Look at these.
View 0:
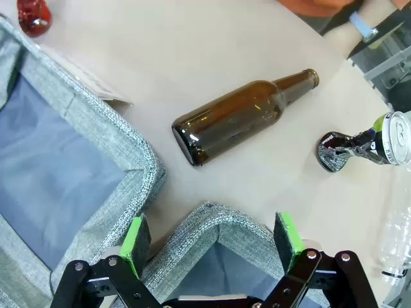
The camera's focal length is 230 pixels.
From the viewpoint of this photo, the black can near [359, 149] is 210 millimetres away.
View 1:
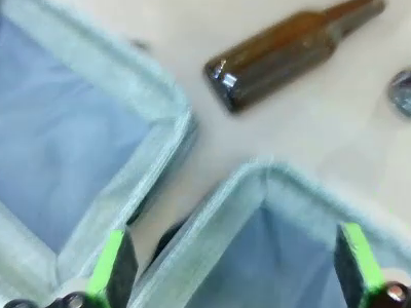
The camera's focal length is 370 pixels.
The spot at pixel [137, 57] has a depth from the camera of 244 millimetres.
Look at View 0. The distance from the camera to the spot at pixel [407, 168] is 313 millimetres.
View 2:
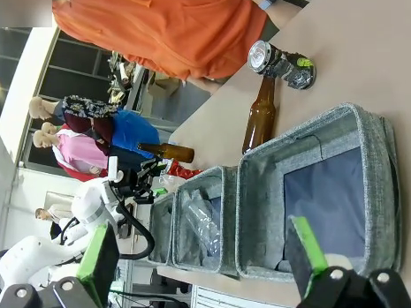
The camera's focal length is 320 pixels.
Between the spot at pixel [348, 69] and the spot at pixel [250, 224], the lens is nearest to the spot at pixel [348, 69].
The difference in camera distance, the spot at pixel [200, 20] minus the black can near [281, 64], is 277 millimetres.
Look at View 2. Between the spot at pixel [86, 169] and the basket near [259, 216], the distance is 2813 millimetres.
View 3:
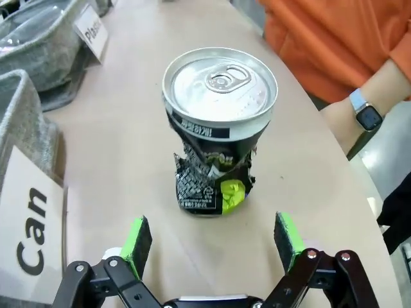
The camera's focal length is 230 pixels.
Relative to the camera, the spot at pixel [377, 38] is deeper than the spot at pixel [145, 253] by 104 millimetres.
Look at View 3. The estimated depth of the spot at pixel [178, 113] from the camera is 98 millimetres.
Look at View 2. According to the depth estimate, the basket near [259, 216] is 589 millimetres from the camera.
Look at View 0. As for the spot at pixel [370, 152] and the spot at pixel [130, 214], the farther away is the spot at pixel [370, 152].
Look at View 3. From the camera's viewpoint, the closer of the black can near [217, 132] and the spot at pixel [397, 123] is the black can near [217, 132].
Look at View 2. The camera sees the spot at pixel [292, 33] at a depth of 655 millimetres.
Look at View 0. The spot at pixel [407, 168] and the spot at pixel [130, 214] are 454 millimetres apart.
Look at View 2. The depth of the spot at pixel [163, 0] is 777 millimetres.
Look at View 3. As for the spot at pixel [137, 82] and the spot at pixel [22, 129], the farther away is the spot at pixel [137, 82].
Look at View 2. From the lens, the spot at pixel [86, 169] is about 3080 millimetres away.
